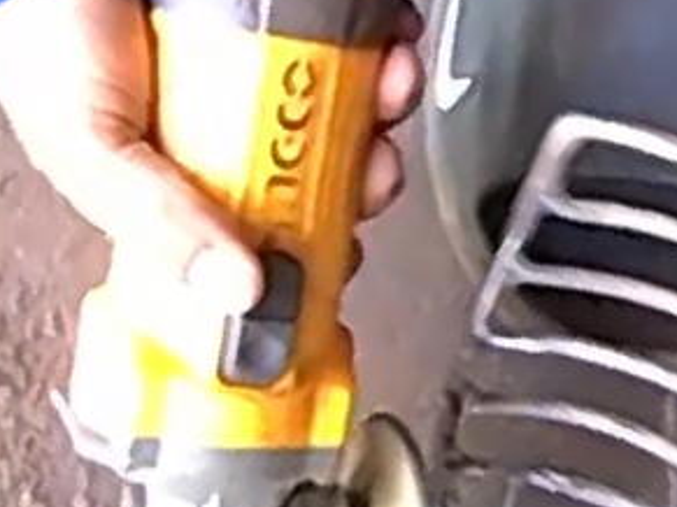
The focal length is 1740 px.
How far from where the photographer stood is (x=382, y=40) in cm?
43.4

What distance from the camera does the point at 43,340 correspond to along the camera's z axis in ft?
1.762

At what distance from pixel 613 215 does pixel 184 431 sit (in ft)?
0.426

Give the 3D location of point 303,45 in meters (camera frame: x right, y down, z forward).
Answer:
(-0.008, -0.050, 0.417)

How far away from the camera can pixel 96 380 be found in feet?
1.462

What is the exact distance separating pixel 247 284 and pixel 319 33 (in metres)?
0.063

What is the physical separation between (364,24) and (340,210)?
0.047m

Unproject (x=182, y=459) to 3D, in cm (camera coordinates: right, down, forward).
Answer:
(-3.9, 5.1, 43.2)

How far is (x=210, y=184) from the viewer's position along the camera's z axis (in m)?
0.420

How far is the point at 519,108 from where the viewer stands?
1.728 feet

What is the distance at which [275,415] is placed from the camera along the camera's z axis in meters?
0.434

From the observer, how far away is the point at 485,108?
534 millimetres

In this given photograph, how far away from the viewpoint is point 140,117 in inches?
16.69

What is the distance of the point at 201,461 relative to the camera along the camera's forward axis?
1.419ft

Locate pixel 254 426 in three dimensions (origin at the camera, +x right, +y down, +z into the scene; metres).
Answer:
(-0.021, 0.043, 0.432)
